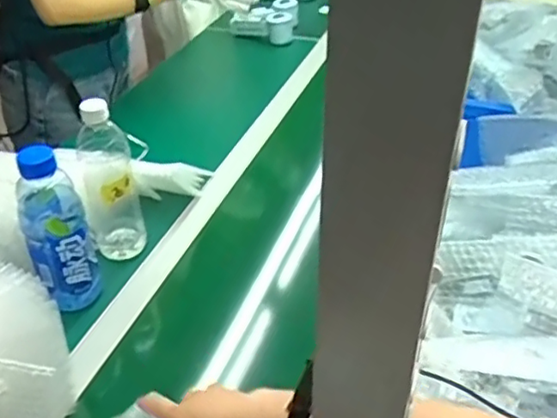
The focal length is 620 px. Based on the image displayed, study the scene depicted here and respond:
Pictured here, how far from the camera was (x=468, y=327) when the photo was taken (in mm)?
708

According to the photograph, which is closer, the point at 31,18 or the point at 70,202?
the point at 70,202

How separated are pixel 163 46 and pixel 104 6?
0.539 m

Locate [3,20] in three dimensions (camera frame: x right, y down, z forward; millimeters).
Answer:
(-477, -328, 1085)

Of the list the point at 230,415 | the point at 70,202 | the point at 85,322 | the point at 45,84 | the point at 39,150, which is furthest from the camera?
the point at 45,84

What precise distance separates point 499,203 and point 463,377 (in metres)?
0.291

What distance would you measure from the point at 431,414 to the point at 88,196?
1.812 ft

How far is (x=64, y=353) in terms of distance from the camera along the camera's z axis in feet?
2.065

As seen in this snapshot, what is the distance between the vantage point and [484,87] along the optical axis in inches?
34.22

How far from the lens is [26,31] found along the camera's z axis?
106.7 centimetres

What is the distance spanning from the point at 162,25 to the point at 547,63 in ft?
3.151

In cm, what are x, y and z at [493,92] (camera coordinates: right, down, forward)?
(29.6, -16.0, 85.4)

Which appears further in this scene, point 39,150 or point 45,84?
point 45,84

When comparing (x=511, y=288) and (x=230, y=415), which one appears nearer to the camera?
(x=230, y=415)

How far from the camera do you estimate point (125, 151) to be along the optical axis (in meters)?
0.801

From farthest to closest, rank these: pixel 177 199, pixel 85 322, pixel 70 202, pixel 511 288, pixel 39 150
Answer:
pixel 177 199 > pixel 85 322 > pixel 70 202 > pixel 39 150 > pixel 511 288

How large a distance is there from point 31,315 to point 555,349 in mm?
484

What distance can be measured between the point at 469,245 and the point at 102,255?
18.66 inches

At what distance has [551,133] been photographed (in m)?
0.781

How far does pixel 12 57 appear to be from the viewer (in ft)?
3.644

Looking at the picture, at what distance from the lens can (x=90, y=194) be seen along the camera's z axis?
0.798 m

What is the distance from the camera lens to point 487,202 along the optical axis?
2.545 feet

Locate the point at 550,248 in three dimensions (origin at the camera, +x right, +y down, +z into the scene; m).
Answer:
(0.282, 0.041, 0.645)
